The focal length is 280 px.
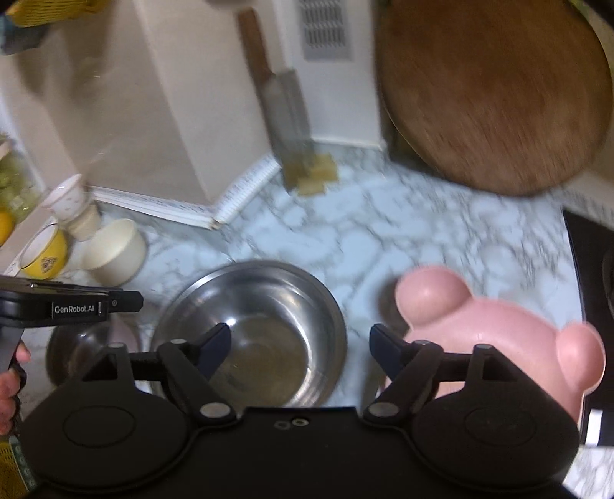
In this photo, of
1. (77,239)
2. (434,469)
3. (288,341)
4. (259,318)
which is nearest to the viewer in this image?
(434,469)

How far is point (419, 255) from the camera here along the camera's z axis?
1.114 ft

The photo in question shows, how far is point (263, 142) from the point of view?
1.322ft

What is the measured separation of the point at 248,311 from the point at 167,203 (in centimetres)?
22.1

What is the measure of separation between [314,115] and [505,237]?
1.191ft

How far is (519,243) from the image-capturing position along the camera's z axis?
0.323m

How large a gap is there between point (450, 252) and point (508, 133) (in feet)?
0.682

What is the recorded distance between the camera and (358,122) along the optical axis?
420mm

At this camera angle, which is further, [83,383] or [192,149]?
[192,149]

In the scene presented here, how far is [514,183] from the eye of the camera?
1.165 ft

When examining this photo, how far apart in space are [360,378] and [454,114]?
14.53 inches

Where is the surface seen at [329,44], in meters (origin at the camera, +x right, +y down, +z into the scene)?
(0.043, -0.322, 0.335)

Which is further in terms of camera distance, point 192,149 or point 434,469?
point 192,149

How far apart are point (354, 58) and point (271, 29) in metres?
0.133

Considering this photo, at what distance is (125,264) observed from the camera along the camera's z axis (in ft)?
1.203

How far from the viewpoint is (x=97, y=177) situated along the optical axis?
0.469 meters

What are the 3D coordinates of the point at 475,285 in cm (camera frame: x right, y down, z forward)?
(21.0, 2.9, 29.7)

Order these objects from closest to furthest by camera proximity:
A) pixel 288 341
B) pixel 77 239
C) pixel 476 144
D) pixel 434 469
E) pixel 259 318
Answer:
pixel 434 469 < pixel 288 341 < pixel 259 318 < pixel 476 144 < pixel 77 239

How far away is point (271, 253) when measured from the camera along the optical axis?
382mm

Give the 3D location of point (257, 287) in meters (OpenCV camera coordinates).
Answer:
(-0.046, 0.029, 0.304)

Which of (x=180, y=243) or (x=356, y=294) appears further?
(x=180, y=243)

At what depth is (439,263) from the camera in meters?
0.326

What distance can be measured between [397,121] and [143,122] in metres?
0.355
